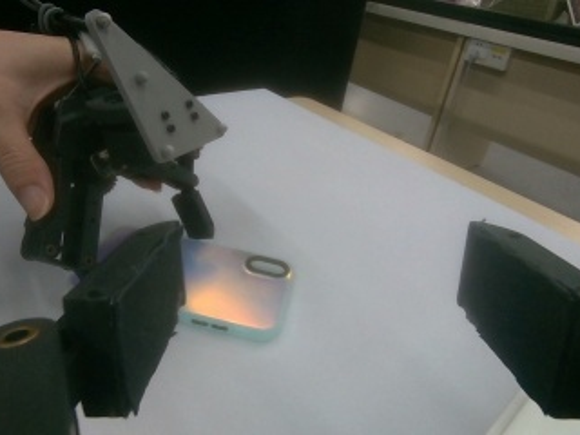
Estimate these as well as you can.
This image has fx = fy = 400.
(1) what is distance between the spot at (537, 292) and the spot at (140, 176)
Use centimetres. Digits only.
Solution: 25.0
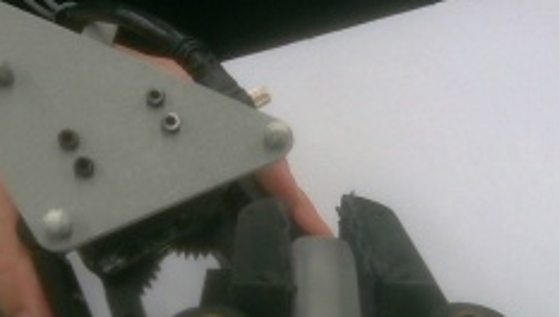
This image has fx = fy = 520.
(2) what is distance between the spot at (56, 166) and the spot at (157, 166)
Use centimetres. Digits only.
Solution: 2.4
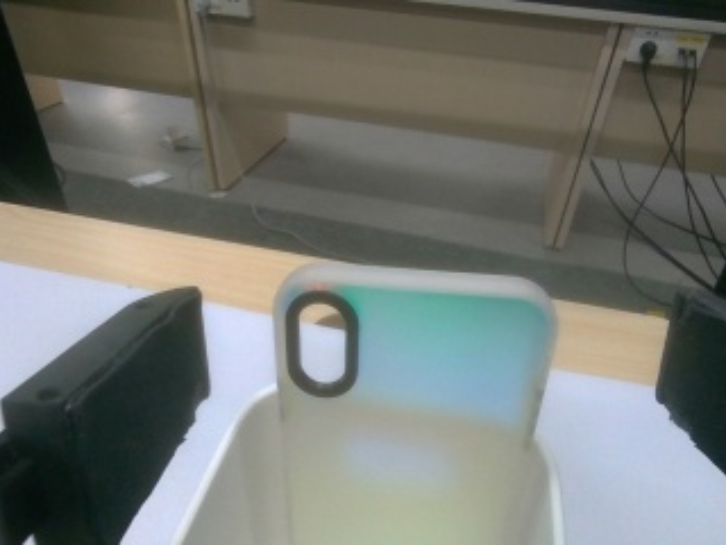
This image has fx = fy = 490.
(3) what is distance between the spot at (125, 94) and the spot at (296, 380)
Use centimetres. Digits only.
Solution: 288.5
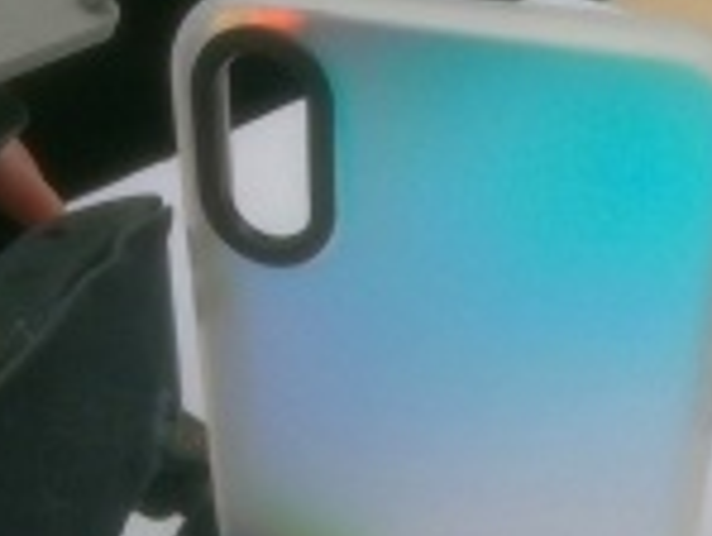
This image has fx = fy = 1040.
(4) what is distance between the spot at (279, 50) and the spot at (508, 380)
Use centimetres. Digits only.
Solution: 5.2
